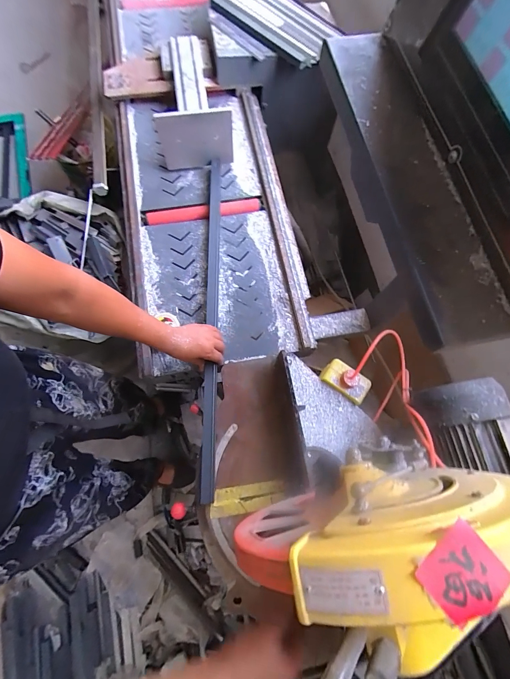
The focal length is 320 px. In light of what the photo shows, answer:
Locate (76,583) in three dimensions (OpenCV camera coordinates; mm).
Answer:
(-650, 889, 1161)

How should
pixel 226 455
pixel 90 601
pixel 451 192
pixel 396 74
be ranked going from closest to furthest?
1. pixel 451 192
2. pixel 396 74
3. pixel 226 455
4. pixel 90 601

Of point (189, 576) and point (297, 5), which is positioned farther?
point (189, 576)

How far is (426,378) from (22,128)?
2313 millimetres

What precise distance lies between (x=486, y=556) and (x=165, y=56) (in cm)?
128.2

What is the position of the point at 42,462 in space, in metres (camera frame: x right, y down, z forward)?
(-0.308, 0.177, 0.462)

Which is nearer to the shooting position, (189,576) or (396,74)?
(396,74)

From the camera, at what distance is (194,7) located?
1058mm

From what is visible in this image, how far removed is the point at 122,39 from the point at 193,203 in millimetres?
670

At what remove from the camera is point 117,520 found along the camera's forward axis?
1225 millimetres

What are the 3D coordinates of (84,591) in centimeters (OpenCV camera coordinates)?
(-61.7, 91.4, 115.6)

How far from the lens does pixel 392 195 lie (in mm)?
294

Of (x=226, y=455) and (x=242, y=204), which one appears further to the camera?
(x=242, y=204)

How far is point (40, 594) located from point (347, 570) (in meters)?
1.458

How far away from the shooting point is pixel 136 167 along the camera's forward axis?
89.6cm

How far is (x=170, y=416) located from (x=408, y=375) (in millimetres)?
933

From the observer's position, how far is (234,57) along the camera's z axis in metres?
0.912

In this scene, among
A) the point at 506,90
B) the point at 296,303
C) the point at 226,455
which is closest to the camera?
the point at 506,90

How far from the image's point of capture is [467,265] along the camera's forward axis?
0.898 feet

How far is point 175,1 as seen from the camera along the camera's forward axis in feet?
3.832

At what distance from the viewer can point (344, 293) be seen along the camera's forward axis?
1582mm

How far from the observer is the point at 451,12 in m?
0.271

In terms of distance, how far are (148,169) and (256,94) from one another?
0.417m
